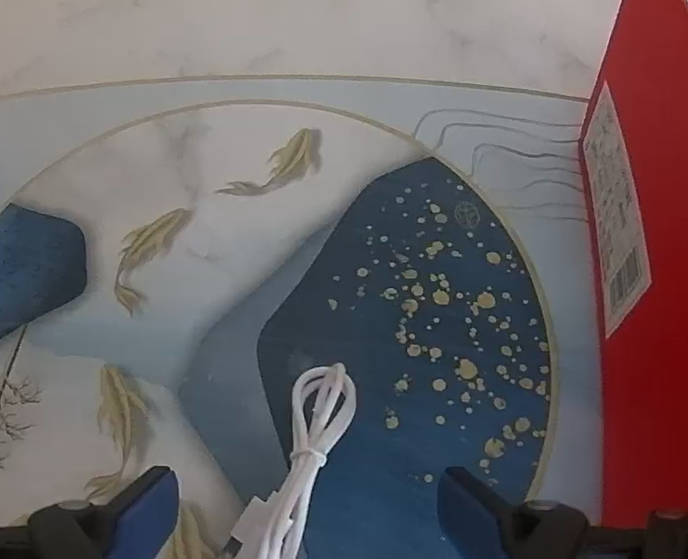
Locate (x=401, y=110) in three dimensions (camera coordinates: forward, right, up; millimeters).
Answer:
(271, 27, 80)

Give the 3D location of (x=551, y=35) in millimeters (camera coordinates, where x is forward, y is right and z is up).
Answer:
(316, 123, 147)

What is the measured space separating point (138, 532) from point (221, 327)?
0.367ft

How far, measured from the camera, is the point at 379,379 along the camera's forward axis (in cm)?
19.6

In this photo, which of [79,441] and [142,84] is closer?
[79,441]

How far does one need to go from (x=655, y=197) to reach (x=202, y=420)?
16.3 cm

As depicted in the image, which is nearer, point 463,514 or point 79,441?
point 463,514

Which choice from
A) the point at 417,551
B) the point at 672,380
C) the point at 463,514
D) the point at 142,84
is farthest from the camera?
the point at 142,84

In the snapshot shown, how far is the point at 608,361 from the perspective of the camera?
191 mm

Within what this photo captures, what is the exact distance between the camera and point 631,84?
189 mm

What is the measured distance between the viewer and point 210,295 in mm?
214

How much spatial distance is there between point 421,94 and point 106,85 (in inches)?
6.49

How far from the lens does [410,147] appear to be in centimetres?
25.8

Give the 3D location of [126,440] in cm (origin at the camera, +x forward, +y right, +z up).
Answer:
(18.3, -7.2, -5.3)

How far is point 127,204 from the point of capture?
0.240 metres

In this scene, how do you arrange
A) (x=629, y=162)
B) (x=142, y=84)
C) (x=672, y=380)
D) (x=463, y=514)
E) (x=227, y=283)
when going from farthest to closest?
1. (x=142, y=84)
2. (x=227, y=283)
3. (x=629, y=162)
4. (x=672, y=380)
5. (x=463, y=514)

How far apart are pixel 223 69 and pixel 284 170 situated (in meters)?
0.084

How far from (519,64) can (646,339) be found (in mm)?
189

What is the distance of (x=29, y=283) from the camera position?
0.218 m

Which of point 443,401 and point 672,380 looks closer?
point 672,380

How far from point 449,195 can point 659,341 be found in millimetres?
112

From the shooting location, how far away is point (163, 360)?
0.200 m

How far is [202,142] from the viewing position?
0.854 feet
